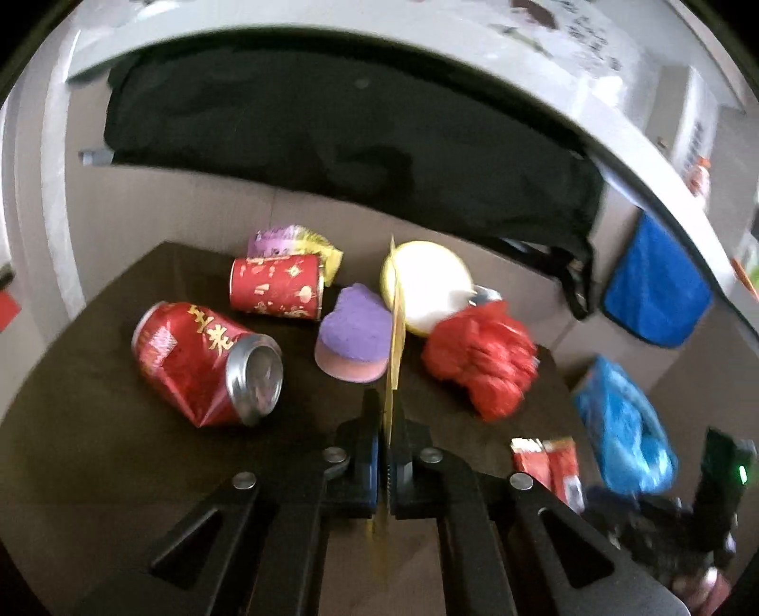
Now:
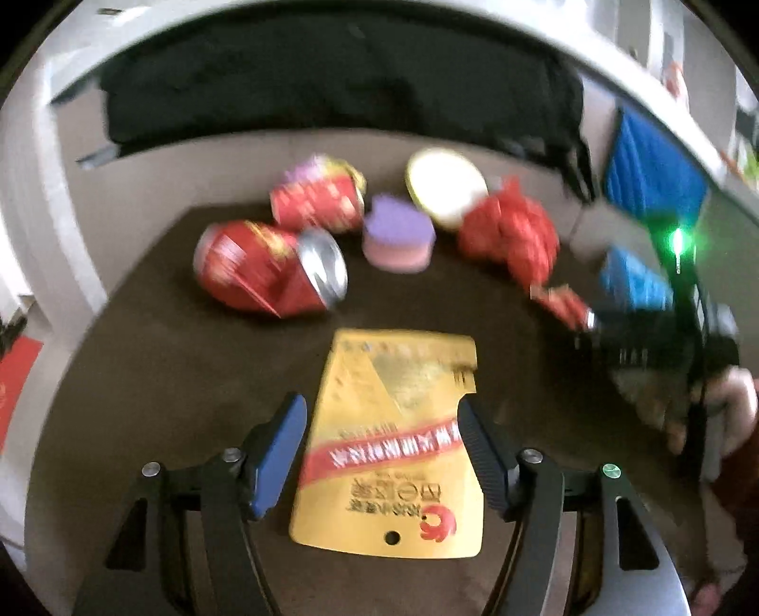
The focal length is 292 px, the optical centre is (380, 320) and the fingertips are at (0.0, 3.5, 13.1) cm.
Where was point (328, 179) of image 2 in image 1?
[293, 258]
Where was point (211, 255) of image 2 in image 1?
[143, 338]
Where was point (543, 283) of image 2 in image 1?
[508, 416]
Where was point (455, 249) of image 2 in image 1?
[421, 359]
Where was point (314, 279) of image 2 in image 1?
[236, 393]
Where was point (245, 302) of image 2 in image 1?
[168, 397]
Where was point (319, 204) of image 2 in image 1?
[275, 287]
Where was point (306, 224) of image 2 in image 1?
[258, 306]
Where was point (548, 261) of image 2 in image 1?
[519, 389]
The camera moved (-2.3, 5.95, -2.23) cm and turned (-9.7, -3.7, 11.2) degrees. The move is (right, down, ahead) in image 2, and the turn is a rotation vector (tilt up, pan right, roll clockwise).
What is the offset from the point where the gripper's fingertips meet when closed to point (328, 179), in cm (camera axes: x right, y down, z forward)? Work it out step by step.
Match in image 1: (293, 258)
Lens distortion: too large to triangulate
Depth ≈ 26.6 cm
Right of the camera ≈ -5.3 cm
Down from the camera ≈ -14.2 cm
Offset = (right, down, depth) - fingertips = (-5.3, -14.2, 26.6) - (0.0, 3.5, 13.1) = (-5.3, -17.7, 13.5) cm
If I closed now, would that point be between the fingertips? no
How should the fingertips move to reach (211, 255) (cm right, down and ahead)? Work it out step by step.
Match in image 1: (143, 338)
Lens distortion: too large to triangulate
Depth ≈ 17.6 cm
Right of the camera ≈ -11.8 cm
Down from the camera ≈ -4.6 cm
Offset = (right, down, depth) - fingertips = (-11.8, -4.6, 17.6) - (0.0, 3.5, 13.1) = (-11.8, -8.1, 4.5) cm
If I closed now, would that point be between the fingertips? no
